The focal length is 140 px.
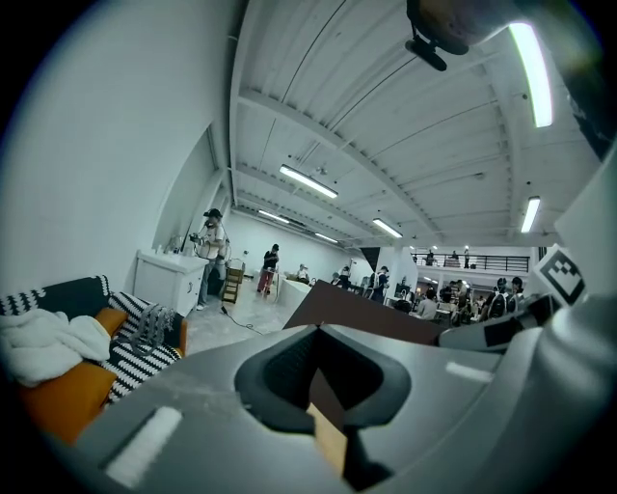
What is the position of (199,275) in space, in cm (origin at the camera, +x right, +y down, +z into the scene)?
(-144.9, 30.7, 162.5)

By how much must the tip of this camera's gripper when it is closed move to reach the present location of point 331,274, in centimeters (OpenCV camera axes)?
(67.7, 71.1, 476.1)

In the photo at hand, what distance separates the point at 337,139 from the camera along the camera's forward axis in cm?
165.3

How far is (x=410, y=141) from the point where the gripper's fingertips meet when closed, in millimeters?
2230

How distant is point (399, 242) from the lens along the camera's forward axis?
13.790 feet

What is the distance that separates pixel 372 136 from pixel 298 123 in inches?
37.06

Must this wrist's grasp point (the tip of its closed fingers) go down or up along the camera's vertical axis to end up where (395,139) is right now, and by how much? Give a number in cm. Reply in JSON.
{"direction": "up", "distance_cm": 145.5}

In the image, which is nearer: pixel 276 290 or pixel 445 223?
pixel 445 223

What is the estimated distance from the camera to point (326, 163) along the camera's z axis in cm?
229.2

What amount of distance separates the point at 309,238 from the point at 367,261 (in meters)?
2.15

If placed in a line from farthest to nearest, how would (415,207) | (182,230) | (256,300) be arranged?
(256,300) > (415,207) > (182,230)

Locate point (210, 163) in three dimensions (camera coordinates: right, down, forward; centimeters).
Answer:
(-189.0, -167.0, 220.6)

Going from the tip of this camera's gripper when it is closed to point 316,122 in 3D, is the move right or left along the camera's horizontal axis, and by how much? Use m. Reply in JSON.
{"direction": "right", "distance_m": 0.067}

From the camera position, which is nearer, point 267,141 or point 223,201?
point 267,141

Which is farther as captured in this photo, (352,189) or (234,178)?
(234,178)

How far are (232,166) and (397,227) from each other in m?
4.45

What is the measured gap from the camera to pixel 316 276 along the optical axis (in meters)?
4.97

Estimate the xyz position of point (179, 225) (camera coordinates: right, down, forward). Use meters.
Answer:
(-2.151, -0.438, 1.920)

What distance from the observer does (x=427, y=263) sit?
4074 mm

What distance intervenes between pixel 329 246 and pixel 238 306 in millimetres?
3518

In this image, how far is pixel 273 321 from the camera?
237.4cm

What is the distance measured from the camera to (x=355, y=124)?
141.3cm

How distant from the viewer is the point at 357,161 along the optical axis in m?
1.83

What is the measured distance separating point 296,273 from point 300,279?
26.6 centimetres

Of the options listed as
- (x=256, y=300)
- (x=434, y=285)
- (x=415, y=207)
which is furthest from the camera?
(x=434, y=285)

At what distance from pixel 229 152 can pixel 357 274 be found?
4.92 m

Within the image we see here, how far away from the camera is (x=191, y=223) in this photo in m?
2.43
